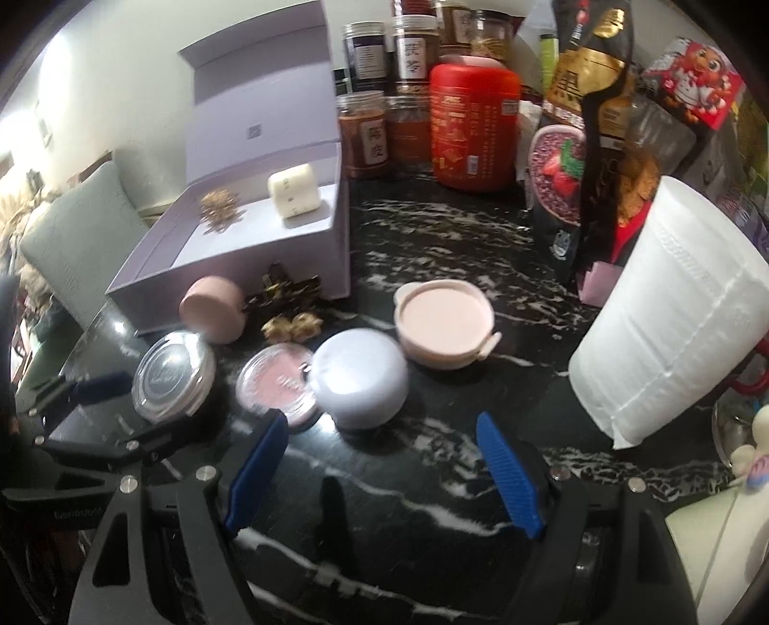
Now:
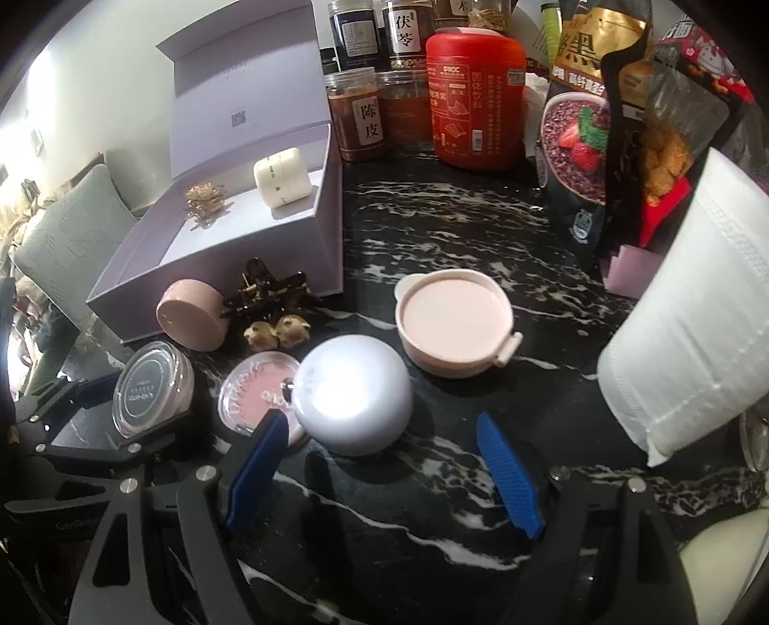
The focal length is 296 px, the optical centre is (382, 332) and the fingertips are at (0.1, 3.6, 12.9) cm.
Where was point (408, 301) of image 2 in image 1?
[406, 305]
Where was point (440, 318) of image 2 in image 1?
[432, 319]
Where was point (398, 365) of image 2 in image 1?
[397, 357]
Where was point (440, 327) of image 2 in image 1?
[432, 326]
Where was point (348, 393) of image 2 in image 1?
[356, 374]
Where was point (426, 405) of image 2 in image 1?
[419, 390]
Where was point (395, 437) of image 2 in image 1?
[392, 416]
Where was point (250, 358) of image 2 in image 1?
[266, 349]
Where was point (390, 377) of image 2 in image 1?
[390, 366]
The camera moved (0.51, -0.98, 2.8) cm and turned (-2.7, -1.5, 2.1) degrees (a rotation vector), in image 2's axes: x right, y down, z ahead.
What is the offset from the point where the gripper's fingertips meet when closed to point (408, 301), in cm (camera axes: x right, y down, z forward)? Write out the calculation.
Same point in image 1: (406, 305)
Lens distortion: small
With the camera's turn undone = (406, 305) rotated by (2.7, 1.5, -2.1) degrees = (413, 290)
Disparity in y = 290 - 301 = -11 px
Pixels from centre = 290 - 332 = -42 px
Depth = (focal length * move down - pixels from centre * move ahead) / disparity = (296 * (-0.98) - (-42) * 2.8) / (-11) = (-290.08 - (-117.6)) / (-11) = -172.48 / (-11) = 15.7 cm
Right of the camera = (x - centre x) * depth / focal length = (408 - 382) * 15.7 / 296 = 1.4 cm
Down from the camera = (y - centre y) * depth / focal length = (301 - 332) * 15.7 / 296 = -1.6 cm
Offset = (right, down, depth) - fingertips = (1.4, -1.6, 15.7) - (0.1, 3.6, 12.9) = (1.3, -5.2, 2.8) cm
Between the fingers? no
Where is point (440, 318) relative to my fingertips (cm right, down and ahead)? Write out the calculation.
Same point in image 1: (432, 319)
Lens distortion: small
With the camera's turn undone = (432, 319) rotated by (2.7, 1.5, -2.1) degrees = (439, 303)
Disparity in y = 303 - 318 = -15 px
Pixels from centre = 303 - 332 = -29 px
Depth = (focal length * move down - pixels from centre * move ahead) / disparity = (296 * (-0.98) - (-29) * 2.8) / (-15) = (-290.08 - (-81.2)) / (-15) = -208.88 / (-15) = 13.9 cm
Right of the camera = (x - centre x) * depth / focal length = (440 - 382) * 13.9 / 296 = 2.7 cm
Down from the camera = (y - centre y) * depth / focal length = (318 - 332) * 13.9 / 296 = -0.7 cm
Offset = (right, down, depth) - fingertips = (2.7, -0.7, 13.9) - (0.1, 3.6, 12.9) = (2.6, -4.3, 1.0) cm
Between the fingers? no
